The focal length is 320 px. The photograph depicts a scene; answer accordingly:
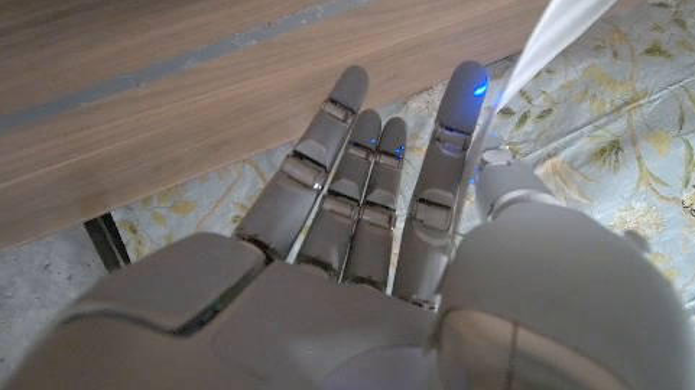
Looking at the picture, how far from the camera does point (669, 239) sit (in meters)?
0.47

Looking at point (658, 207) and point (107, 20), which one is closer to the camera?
point (107, 20)

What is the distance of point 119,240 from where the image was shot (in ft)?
1.79

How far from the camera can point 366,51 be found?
1.210 feet

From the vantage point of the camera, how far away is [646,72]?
1.647ft

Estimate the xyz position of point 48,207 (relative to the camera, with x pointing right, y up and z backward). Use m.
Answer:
(-0.353, -0.015, -0.432)

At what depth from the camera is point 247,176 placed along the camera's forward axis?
545 mm

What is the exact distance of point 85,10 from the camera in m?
0.22

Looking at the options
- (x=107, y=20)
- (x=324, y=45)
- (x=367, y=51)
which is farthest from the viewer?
(x=367, y=51)

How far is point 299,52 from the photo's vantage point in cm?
32.9

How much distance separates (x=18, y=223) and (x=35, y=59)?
1.005 feet

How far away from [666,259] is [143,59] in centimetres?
74.1

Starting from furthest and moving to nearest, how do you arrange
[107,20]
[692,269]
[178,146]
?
[692,269] > [178,146] > [107,20]

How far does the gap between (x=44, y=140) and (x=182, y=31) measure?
16.7 centimetres

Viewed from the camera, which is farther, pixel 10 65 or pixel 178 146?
pixel 178 146

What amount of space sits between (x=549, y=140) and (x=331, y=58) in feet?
1.26

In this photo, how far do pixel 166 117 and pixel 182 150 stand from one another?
0.08 meters

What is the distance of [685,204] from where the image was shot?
1.536ft

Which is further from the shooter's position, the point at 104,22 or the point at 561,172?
the point at 561,172

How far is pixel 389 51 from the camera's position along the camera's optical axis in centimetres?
38.7

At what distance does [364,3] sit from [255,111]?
0.18 m

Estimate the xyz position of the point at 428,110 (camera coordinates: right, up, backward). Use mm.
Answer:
(138, 131, -533)

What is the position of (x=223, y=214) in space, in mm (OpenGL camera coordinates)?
(-195, -30, -543)
